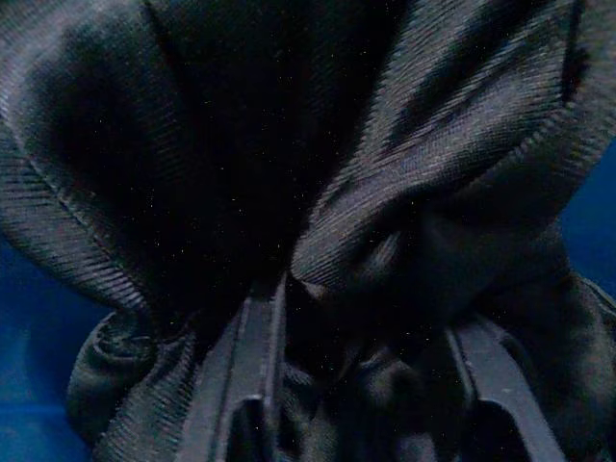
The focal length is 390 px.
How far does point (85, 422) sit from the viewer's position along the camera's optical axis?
10.0 centimetres

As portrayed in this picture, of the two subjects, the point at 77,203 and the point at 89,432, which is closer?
the point at 77,203

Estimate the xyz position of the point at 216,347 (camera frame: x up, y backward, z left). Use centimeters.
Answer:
(-2.2, -7.0, 1.7)

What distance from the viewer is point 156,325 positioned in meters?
0.082

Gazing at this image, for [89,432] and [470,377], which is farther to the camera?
[89,432]

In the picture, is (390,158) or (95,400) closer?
(390,158)

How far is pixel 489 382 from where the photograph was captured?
64 millimetres

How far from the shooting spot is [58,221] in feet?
0.200

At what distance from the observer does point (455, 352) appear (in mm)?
69

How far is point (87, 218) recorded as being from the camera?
6.2cm

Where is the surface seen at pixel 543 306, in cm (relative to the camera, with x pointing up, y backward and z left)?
(-1.9, -9.3, -5.6)

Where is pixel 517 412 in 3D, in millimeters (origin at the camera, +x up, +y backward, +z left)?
(-29, -60, -33)

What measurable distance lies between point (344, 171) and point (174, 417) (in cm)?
5.9

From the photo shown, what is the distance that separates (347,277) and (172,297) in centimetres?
3.8

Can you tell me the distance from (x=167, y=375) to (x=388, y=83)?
6.9 centimetres

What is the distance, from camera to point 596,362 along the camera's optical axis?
0.093 metres

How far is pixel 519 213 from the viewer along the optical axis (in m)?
0.059

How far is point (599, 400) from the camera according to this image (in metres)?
0.092

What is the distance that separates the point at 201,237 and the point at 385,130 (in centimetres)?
3.9

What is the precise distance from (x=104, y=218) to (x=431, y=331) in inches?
2.55
